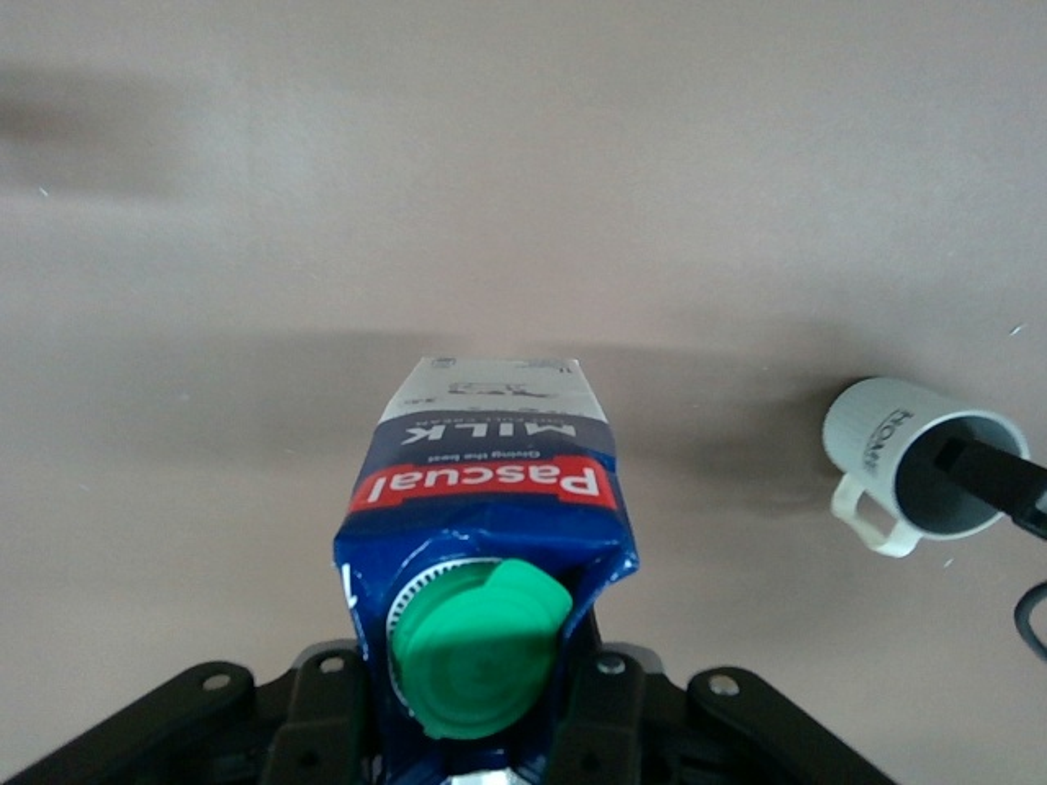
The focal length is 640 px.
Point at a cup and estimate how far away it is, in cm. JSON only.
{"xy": [889, 426], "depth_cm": 38.5}
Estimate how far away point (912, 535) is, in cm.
39.1
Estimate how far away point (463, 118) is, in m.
0.41
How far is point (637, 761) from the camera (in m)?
0.09
